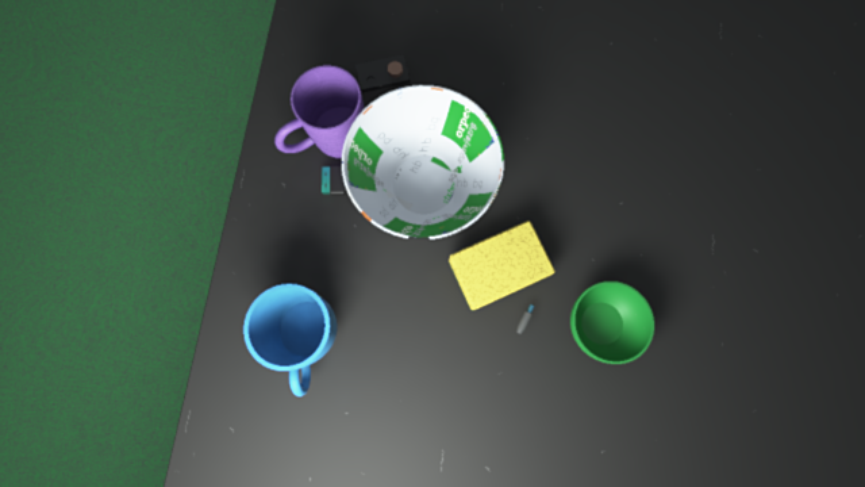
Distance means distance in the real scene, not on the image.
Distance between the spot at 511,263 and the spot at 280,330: 0.284 metres
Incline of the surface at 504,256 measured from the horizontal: 0 degrees
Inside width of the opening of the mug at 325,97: 0.073 metres
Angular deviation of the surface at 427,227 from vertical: 31 degrees
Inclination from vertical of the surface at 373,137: 29 degrees
